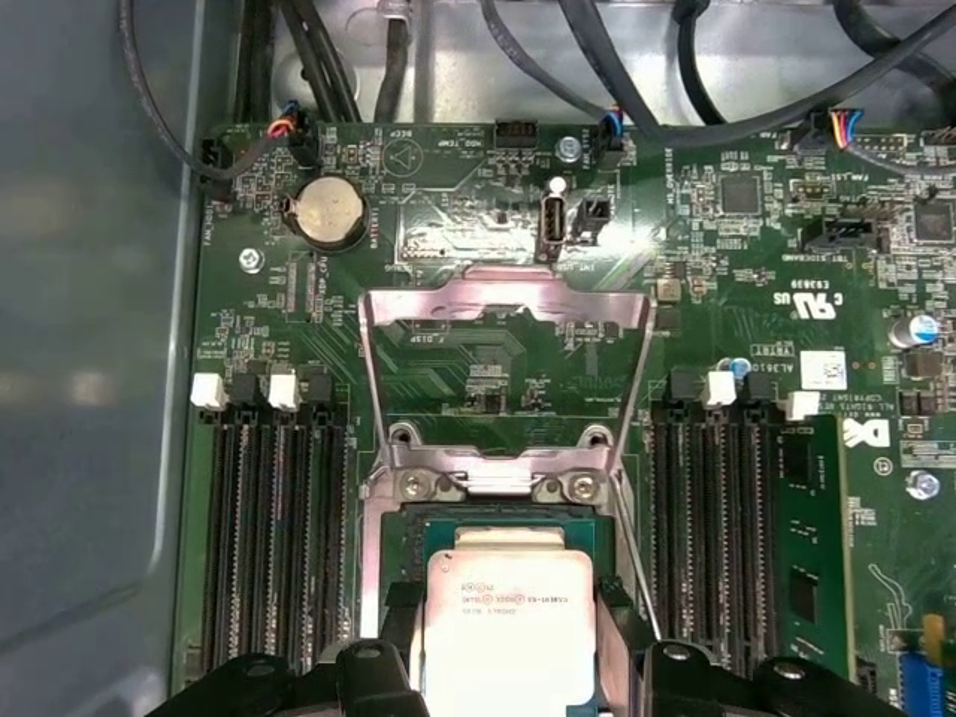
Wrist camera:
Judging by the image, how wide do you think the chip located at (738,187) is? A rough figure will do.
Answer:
The true width of the chip located at (738,187) is 1 cm.
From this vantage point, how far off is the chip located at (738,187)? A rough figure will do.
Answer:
Along the camera's viewing axis, the chip located at (738,187) is 18 cm out.
